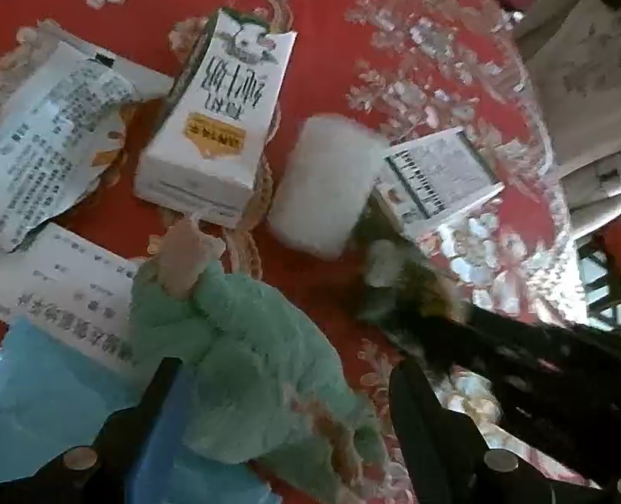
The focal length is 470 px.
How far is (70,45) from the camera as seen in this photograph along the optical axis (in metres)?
0.184

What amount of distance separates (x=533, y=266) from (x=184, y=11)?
29.2cm

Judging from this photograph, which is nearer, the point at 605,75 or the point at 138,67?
the point at 138,67

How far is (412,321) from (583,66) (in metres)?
0.886

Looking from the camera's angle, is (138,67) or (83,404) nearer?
(83,404)

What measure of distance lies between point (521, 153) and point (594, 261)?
4.554ft

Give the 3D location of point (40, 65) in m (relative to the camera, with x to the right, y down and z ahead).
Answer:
(-0.116, -0.082, 0.168)

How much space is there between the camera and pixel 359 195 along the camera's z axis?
201 mm

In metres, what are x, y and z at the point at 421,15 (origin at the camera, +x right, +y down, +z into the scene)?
(0.106, -0.223, 0.394)

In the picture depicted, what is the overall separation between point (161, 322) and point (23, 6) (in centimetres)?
23.6

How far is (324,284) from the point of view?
8.89 inches

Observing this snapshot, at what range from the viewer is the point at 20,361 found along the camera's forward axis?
0.413ft

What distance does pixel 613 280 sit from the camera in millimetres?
1292

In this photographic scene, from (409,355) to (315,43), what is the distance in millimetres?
218

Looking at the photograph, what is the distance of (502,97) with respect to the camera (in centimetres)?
38.8

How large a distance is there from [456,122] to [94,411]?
308 mm

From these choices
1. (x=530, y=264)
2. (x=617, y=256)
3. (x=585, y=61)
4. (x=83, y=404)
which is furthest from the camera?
(x=617, y=256)

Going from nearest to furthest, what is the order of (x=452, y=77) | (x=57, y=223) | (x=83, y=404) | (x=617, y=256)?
(x=83, y=404)
(x=57, y=223)
(x=452, y=77)
(x=617, y=256)

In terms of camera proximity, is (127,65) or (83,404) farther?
(127,65)

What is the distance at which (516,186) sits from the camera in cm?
33.4

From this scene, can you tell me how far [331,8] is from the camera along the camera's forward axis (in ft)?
1.103

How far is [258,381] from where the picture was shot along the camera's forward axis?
0.420ft

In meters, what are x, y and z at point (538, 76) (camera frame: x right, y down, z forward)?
(0.533, -0.406, 0.942)
